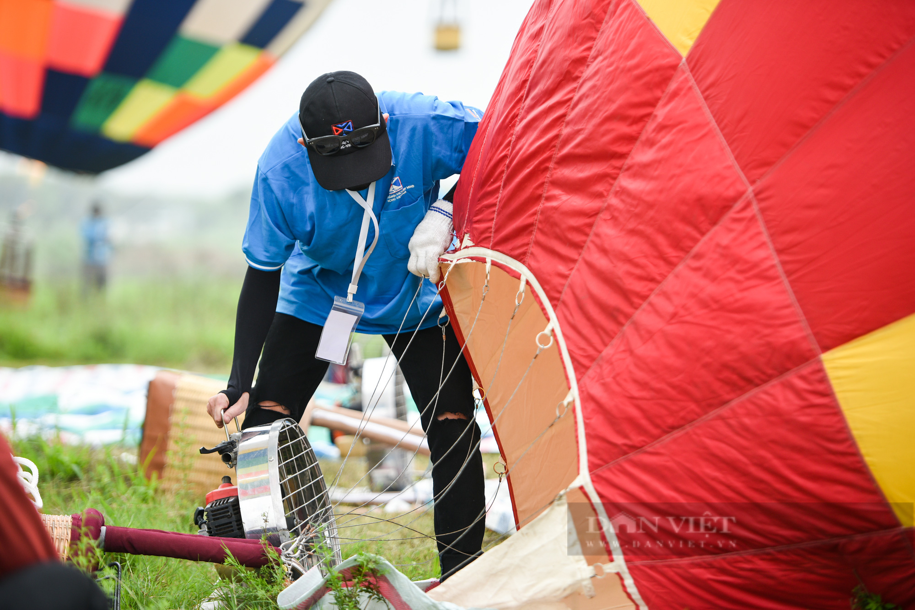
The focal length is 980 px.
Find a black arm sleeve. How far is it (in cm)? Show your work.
Pixel: (251, 327)
Edge pixels: (233, 404), (264, 272)
Apparent span = √((264 - 233)² + (404 - 272)²) = 136 px
Actual span ≈ 32.7 cm
Depth = focal length · actual span / apparent span = 980 · 32.7 / 136 = 235.6 cm
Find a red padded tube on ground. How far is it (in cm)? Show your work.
Pixel: (184, 546)
Edge pixels: (105, 538), (277, 551)
Apparent span = √((277 - 105)² + (551 - 538)²) = 172 px
Actual span ≈ 35.1 cm
Depth = focal length · actual span / apparent span = 980 · 35.1 / 172 = 200.0 cm
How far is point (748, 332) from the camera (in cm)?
171.3
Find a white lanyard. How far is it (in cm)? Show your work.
Pixel: (362, 237)
Edge pixels: (351, 301), (369, 184)
Apparent span = √((369 - 351)² + (301 - 184)²) = 118 px
Actual span ≈ 27.9 cm
Depth = focal length · actual span / apparent span = 980 · 27.9 / 118 = 231.7 cm
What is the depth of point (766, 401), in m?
1.698
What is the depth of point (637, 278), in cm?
184.2
